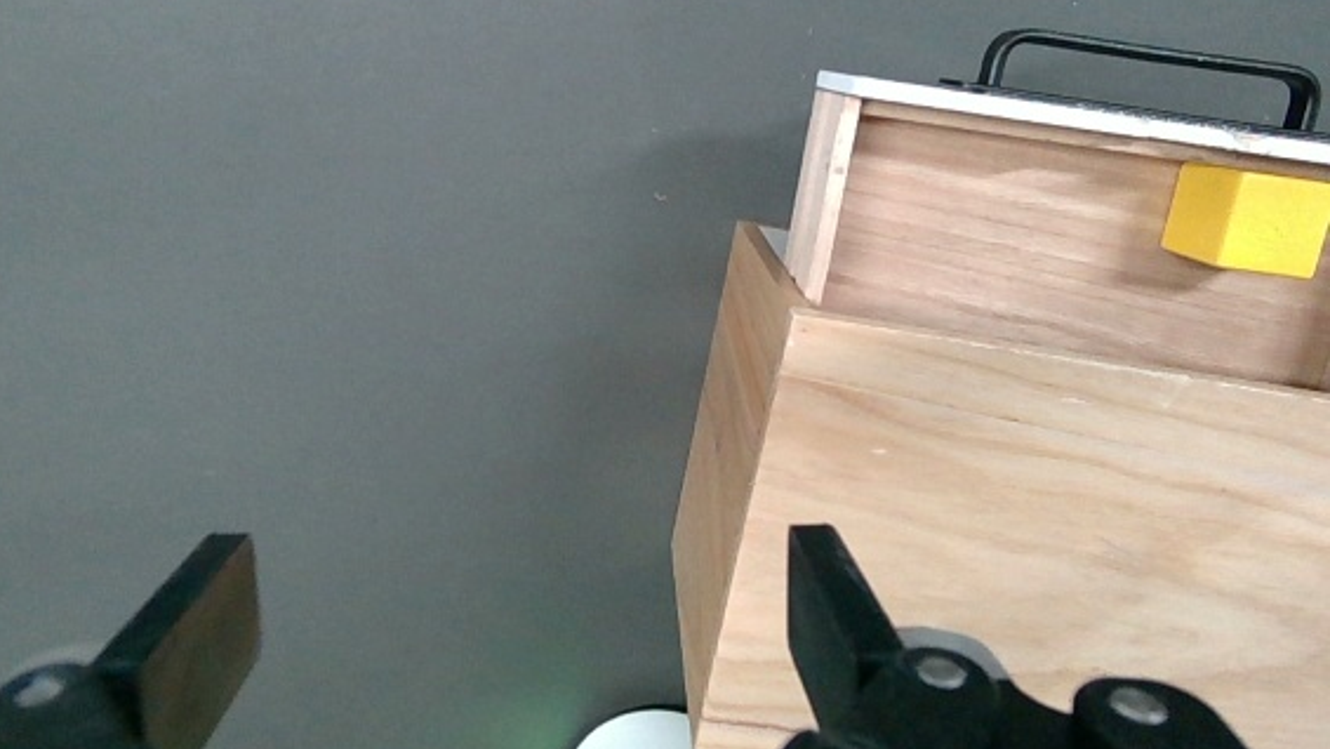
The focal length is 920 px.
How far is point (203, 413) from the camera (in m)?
0.682
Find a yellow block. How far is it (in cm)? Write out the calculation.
Position in the image: (1232, 220)
Edges: (1240, 270), (1254, 172)
Size in pixels = sqrt((1254 - 1240)**2 + (270 - 172)**2) = 99 px
Physical size ~ 4.9 cm
Distance = focal length * physical size / size in pixels = 920 * 4.9 / 99 = 45.5 cm
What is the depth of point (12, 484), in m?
0.703
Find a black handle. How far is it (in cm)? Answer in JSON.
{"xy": [992, 62], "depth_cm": 44.5}
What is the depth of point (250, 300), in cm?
65.9
